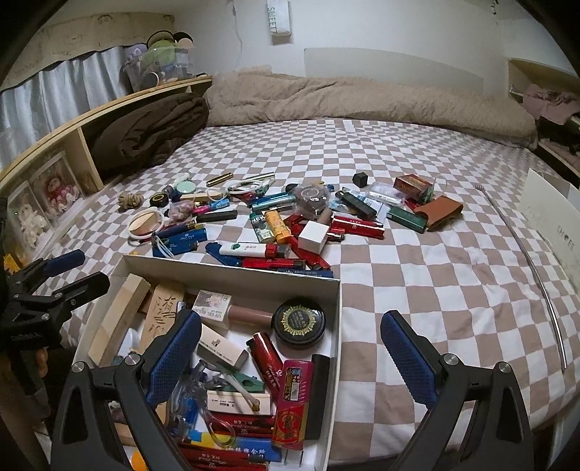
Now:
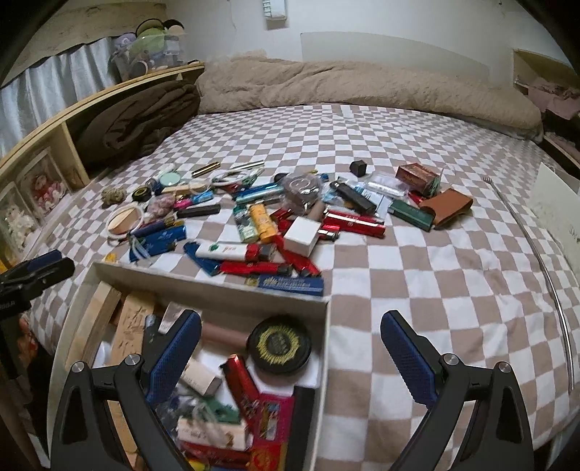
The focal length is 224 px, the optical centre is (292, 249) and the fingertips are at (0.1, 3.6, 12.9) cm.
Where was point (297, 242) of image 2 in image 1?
[310, 240]
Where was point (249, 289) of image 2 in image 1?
[275, 272]
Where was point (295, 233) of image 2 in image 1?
[307, 234]
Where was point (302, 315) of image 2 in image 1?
[318, 296]
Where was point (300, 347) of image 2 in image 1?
[317, 322]
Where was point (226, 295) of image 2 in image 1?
[251, 281]
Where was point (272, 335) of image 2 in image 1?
[293, 313]
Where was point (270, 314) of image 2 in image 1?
[290, 296]
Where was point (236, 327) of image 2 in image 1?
[260, 308]
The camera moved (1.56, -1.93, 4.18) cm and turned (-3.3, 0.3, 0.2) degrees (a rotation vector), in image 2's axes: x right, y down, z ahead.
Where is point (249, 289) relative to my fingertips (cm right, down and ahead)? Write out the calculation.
Match in image 1: (275, 272)
Lens distortion: small
Corrected for the turn = (275, 272) rotated by (3.3, -0.3, -0.2) degrees = (274, 259)
Disparity in y = 259 - 289 = -30 px
Pixels from centre = 259 - 249 = 10 px
Depth = (focal length · move down - pixels from centre · move ahead) / disparity = (224 · (-1.93) - 10 · 4.18) / (-30) = (-432.32 - 41.8) / (-30) = -474.12 / (-30) = 15.8 cm
Right of the camera = (x - centre x) · depth / focal length = (249 - 292) · 15.8 / 224 = -3.0 cm
Down from the camera = (y - centre y) · depth / focal length = (289 - 249) · 15.8 / 224 = 2.8 cm
Offset = (right, down, depth) - fingertips = (-3.0, 2.8, 15.8) - (0.1, 3.6, 12.9) = (-3.1, -0.8, 2.9) cm
Between the fingers? no
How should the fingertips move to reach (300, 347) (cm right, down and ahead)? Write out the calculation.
Match in image 1: (317, 322)
Lens distortion: too large to triangulate
Estimated depth ≈ 15.9 cm
Right of the camera ≈ 0.7 cm
Down from the camera ≈ 7.5 cm
Offset = (right, down, depth) - fingertips = (0.7, 7.5, 15.9) - (0.1, 3.6, 12.9) = (0.6, 3.9, 3.0) cm
Between the fingers? no
